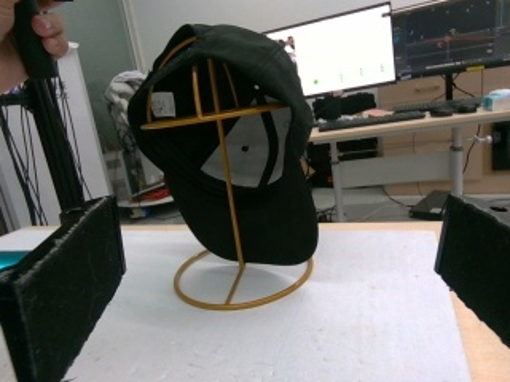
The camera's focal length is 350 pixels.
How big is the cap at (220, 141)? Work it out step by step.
Physical span ~ 24.6 cm
Edge pixels: (215, 26), (227, 259)
Apparent span = sqrt((227 - 215)**2 + (259 - 26)**2) = 233 px
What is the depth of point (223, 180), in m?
0.404
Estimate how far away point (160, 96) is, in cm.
37.0
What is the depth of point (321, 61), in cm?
167.3
